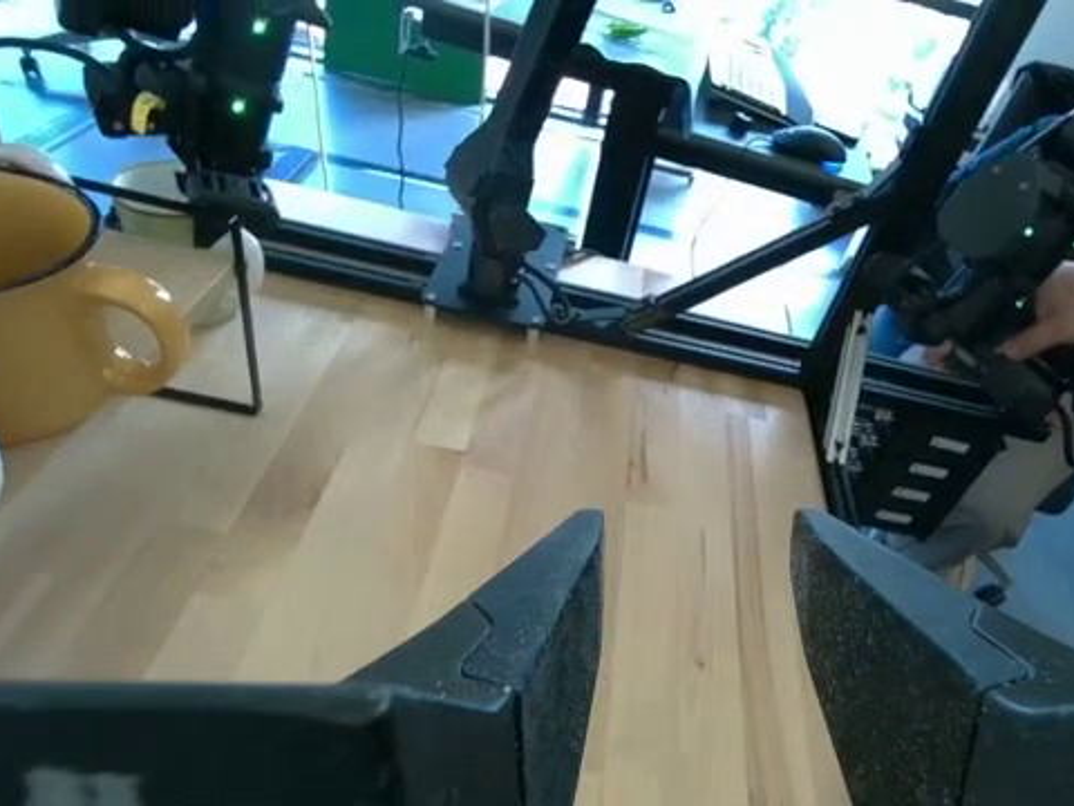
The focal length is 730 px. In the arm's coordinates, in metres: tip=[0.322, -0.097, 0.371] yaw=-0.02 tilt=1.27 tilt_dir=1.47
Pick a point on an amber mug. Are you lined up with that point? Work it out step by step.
Amber mug: pixel (19, 354)
Going straight down, the gripper lands: below the image
Offset right in the image ≈ -0.253 m
Offset up in the image ≈ 0.197 m
Image right, in the arm's axes = (cos(yaw), sin(yaw)) = (cos(-0.02), sin(-0.02)) = (1.000, -0.020)
Image up, in the arm's axes = (-sin(yaw), cos(yaw)) = (0.020, 1.000)
Move = offset right * image right + offset up * image up = -0.253 * (1.000, -0.020) + 0.197 * (0.020, 1.000) = (-0.249, 0.202) m
Target = tip + move = (0.322, -0.097) + (-0.249, 0.202) = (0.073, 0.105) m
Distance to move = sqrt((-0.249)^2 + 0.202^2) = 0.321 m
Lined up (within 0.02 m)? 0.321 >= 0.02, so no
